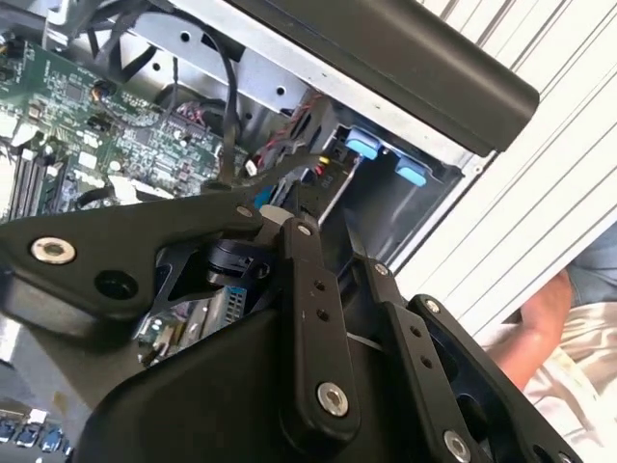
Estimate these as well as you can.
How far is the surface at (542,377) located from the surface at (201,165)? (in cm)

Roughly 63.4 cm

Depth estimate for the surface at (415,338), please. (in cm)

Roughly 8.9 cm

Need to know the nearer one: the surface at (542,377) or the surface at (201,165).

The surface at (201,165)

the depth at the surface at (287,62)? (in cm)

Roughly 15.8 cm

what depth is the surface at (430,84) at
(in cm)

Roughly 16.5 cm

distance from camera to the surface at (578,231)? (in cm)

Roughly 41.8 cm

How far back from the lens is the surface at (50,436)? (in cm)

Roughly 35.3 cm

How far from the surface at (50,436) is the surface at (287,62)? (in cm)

Roughly 40.2 cm

